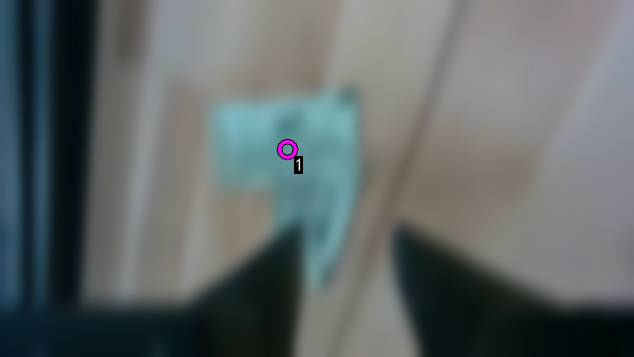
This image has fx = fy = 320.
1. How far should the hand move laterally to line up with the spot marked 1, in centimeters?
left by 2.3
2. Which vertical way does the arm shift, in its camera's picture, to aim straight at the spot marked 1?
up
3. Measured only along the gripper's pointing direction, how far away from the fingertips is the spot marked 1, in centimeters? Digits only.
3.1
